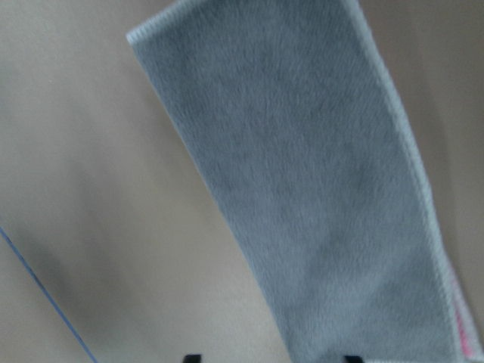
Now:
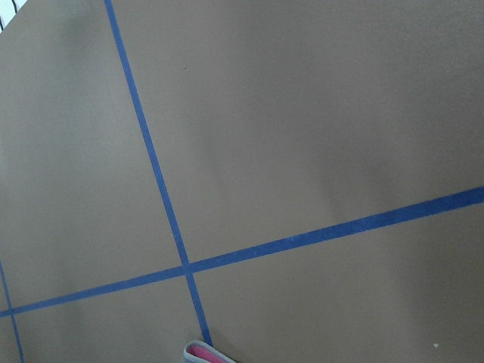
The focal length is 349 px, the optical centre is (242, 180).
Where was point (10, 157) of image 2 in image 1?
out of view
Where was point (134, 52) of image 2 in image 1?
out of view
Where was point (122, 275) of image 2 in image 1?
out of view
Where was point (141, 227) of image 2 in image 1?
out of view
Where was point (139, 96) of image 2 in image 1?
out of view
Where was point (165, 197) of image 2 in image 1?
out of view
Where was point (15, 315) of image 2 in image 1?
out of view
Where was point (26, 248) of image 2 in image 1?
out of view
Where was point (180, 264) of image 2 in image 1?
out of view
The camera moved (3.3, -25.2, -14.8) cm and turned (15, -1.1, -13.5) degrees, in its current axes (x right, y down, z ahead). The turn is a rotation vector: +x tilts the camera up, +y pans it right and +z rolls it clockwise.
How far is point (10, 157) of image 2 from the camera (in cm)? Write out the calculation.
Same point in image 1: out of view, so can't triangulate
Estimated depth ≈ 53.1 cm
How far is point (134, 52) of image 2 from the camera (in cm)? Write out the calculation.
Same point in image 1: out of view, so can't triangulate
Estimated depth ≈ 37.8 cm
